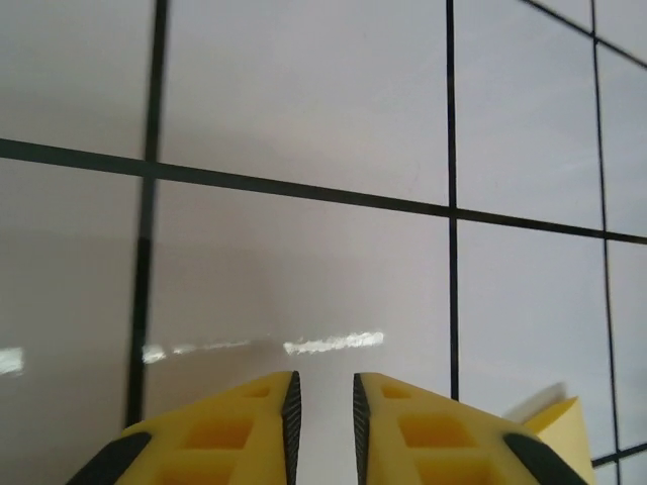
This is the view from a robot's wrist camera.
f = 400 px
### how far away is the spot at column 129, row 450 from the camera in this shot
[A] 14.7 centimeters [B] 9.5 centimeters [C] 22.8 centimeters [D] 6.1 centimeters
[D]

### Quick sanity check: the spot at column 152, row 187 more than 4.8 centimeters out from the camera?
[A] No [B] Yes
[B]

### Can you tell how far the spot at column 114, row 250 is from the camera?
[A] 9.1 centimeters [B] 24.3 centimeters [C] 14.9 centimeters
[A]

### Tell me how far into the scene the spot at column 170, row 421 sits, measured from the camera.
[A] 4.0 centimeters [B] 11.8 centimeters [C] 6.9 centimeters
[C]

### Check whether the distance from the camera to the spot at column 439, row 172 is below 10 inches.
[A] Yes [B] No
[A]

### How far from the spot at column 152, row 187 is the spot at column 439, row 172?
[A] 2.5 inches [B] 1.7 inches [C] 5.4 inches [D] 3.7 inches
[D]

